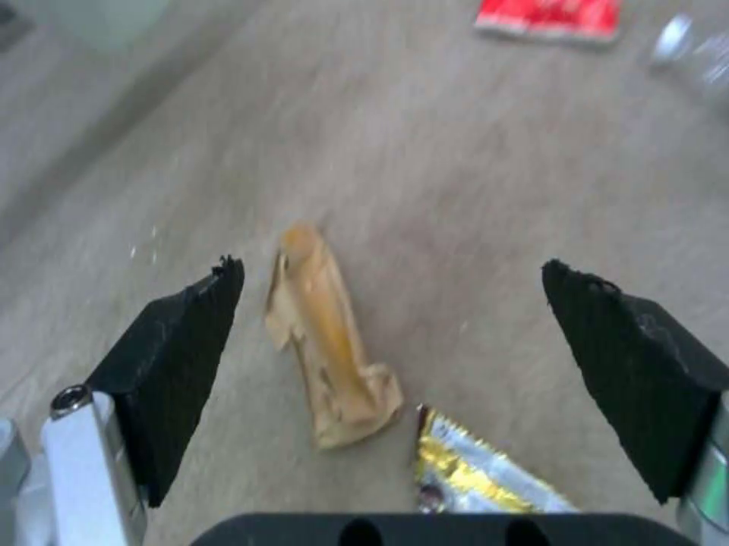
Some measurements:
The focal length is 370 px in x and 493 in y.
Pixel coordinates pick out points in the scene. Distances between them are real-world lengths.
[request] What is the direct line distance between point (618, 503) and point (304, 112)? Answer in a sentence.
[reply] The distance of point (618, 503) from point (304, 112) is about 449 millimeters.
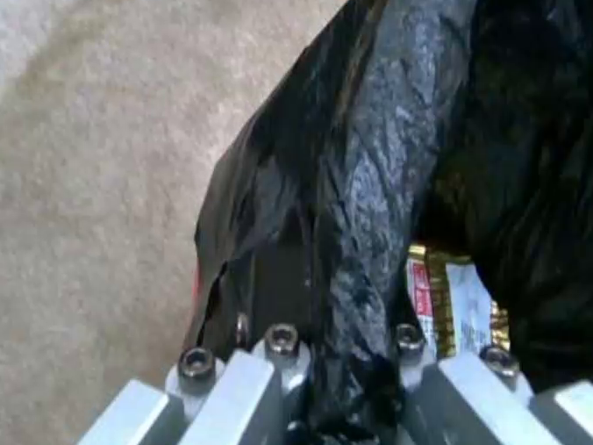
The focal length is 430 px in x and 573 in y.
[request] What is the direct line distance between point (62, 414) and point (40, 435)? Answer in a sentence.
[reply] The distance of point (62, 414) from point (40, 435) is about 17 millimeters.
